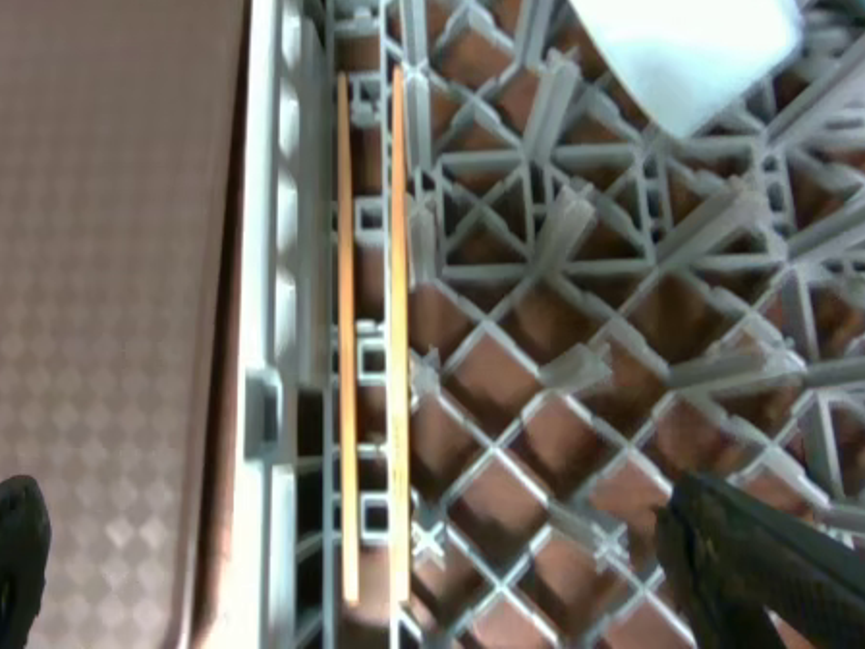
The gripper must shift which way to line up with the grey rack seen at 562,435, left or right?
right
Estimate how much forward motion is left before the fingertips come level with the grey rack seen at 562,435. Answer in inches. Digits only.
6.1
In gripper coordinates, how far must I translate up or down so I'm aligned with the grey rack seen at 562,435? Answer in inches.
3.8 down
